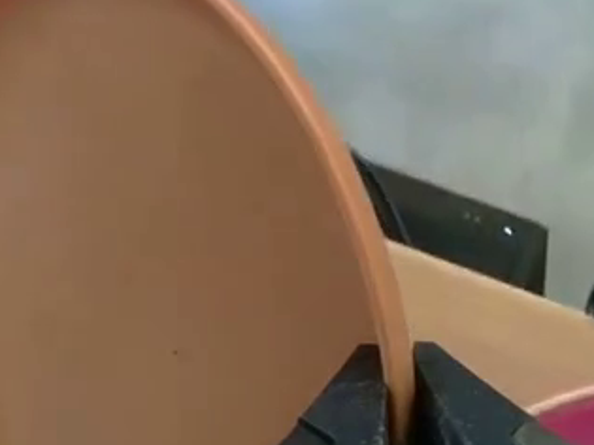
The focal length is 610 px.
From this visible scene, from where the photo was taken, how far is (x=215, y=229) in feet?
0.446

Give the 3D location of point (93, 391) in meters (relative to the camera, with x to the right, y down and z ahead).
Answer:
(-0.053, 0.045, 0.162)

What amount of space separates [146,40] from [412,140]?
1293mm

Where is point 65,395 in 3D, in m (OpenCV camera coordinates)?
(-0.063, 0.047, 0.168)

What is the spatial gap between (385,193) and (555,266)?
578 millimetres

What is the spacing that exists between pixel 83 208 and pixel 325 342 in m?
0.077

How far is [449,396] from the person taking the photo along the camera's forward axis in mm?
79

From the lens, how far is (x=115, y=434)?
157 millimetres

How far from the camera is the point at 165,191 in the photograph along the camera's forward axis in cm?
14.3

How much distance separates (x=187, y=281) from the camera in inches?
5.63

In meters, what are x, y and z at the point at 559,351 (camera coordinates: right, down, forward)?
(0.102, 0.050, 0.228)

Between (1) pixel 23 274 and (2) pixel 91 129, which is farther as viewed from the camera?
(1) pixel 23 274

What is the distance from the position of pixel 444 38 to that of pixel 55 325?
1451 millimetres

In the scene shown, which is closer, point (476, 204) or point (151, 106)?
point (151, 106)

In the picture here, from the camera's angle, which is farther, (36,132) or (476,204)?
(476,204)

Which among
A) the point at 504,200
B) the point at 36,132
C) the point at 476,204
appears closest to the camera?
the point at 36,132

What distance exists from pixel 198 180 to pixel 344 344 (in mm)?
49

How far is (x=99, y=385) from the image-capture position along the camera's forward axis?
161mm

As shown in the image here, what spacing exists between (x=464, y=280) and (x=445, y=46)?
4.364ft

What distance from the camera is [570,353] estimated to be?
227mm

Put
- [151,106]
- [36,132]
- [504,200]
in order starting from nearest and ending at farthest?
[151,106]
[36,132]
[504,200]

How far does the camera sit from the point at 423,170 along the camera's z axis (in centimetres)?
135.5

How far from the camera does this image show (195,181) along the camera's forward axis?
13.8 centimetres
